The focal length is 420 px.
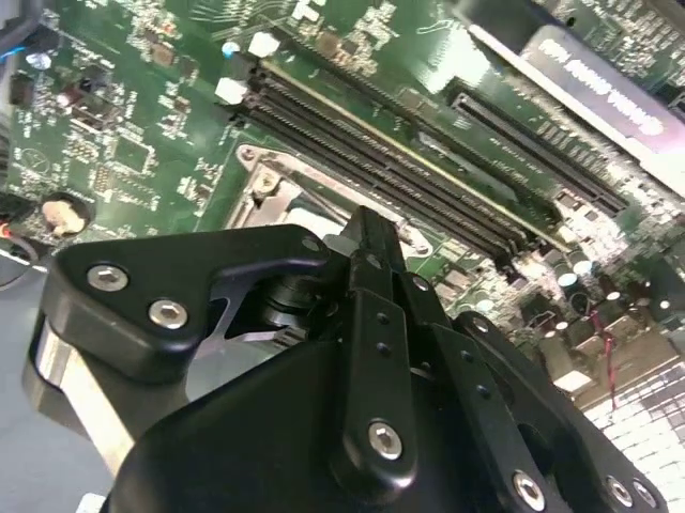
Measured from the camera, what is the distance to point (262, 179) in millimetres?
188

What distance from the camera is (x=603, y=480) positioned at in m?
0.077

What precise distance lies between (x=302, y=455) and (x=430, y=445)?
0.082 feet

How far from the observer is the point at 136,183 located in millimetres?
202

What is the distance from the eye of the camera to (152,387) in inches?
2.71

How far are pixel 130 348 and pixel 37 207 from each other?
199 millimetres

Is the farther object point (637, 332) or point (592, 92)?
point (637, 332)

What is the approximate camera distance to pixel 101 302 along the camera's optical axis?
0.217ft

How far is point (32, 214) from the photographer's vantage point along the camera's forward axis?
21.9cm

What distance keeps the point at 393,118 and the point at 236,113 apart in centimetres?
6.0

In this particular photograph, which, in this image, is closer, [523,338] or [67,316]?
[67,316]

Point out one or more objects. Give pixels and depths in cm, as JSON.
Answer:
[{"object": "socket bracket", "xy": [261, 182], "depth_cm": 18.8}]

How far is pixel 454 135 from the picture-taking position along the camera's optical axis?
175mm

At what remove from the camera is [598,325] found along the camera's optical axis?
203 mm

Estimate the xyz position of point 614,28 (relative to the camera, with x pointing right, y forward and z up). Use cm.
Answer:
(9.6, 14.6, 7.9)

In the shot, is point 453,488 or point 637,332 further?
point 637,332

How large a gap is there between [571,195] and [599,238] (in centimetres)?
3.1

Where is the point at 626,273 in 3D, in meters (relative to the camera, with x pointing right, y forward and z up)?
(0.144, 0.212, -0.009)
